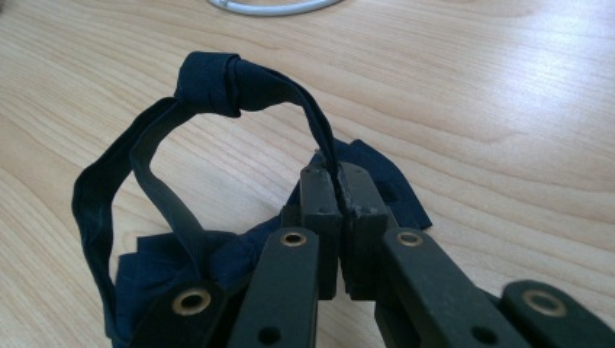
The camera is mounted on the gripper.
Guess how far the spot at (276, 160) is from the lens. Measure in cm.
14.5 cm
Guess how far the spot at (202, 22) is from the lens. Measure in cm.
21.2 cm
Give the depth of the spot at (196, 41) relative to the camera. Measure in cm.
20.1 cm
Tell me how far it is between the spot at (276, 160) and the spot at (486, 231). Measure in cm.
9.1 cm
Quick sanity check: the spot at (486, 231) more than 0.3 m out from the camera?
nope
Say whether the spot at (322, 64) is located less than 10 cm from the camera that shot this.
nope
